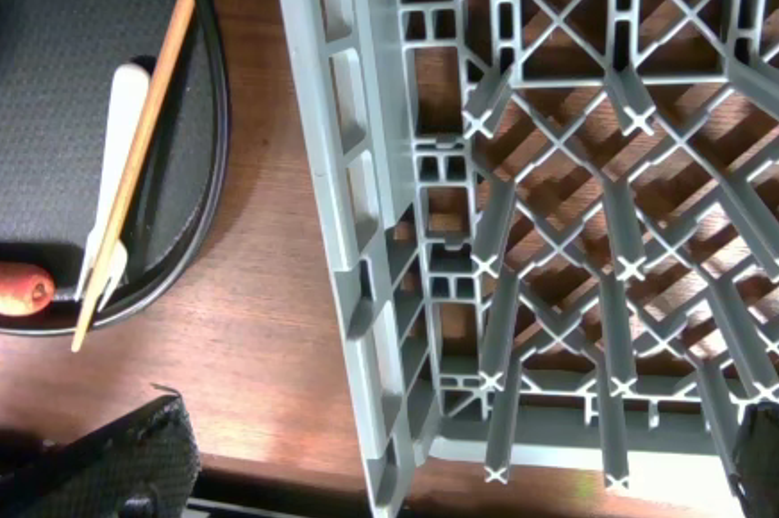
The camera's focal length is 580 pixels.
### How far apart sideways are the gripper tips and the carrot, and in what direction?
Left: 28.8 cm

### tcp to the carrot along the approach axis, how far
23.1 cm

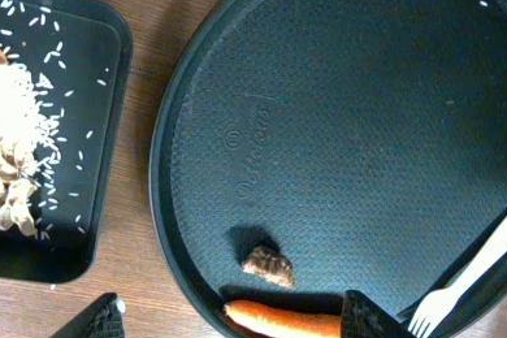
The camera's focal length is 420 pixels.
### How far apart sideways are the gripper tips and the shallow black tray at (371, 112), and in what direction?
Right: 10.8 cm

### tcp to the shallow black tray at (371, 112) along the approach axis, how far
24.8 cm

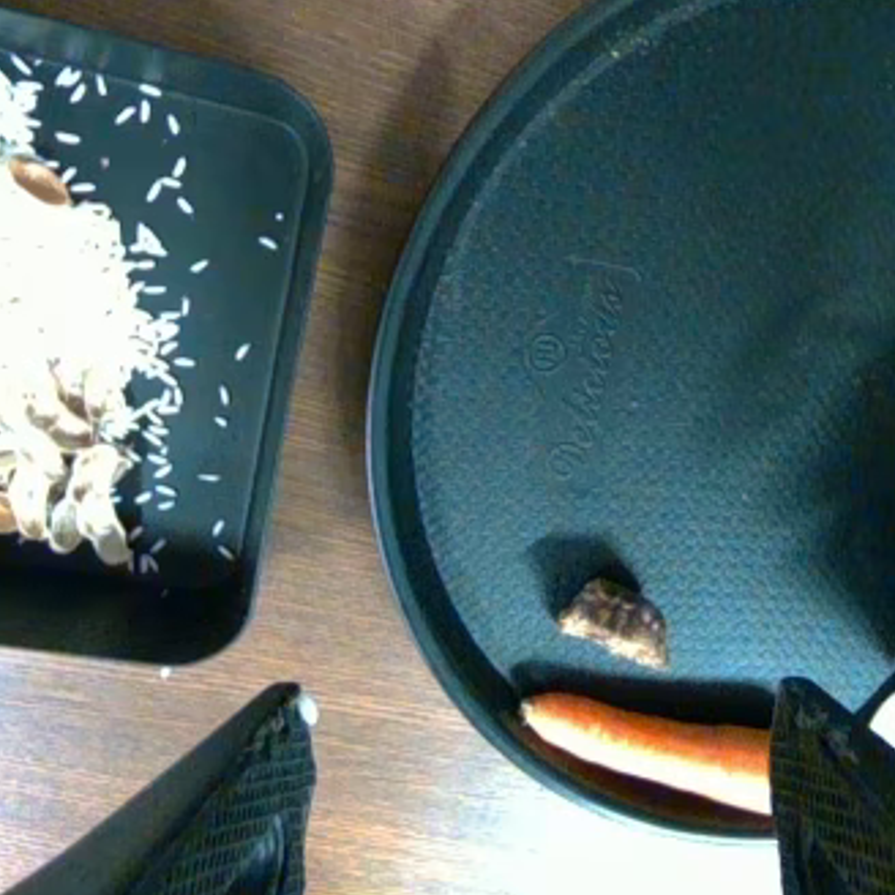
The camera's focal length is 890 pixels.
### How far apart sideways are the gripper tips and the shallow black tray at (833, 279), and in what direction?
Right: 10.7 cm

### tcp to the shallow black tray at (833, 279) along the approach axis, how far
25.0 cm

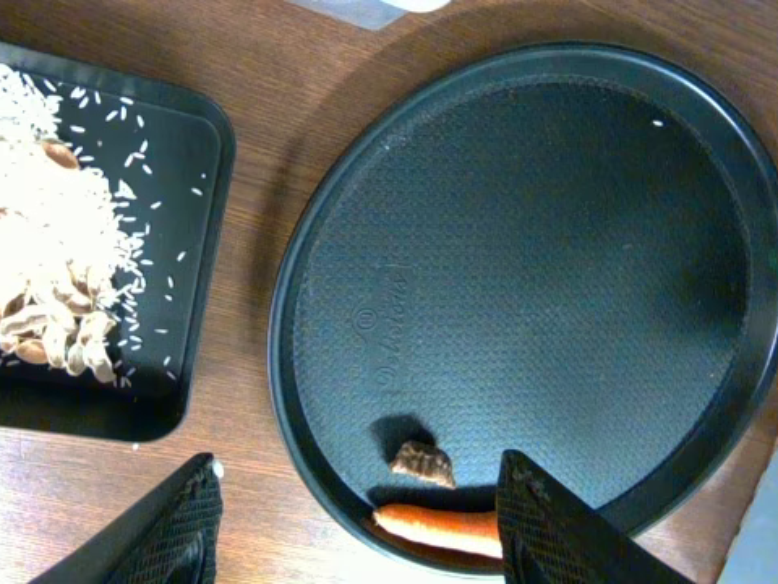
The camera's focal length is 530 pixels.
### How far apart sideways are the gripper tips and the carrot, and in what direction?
Right: 6.0 cm

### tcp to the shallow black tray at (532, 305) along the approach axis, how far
23.9 cm

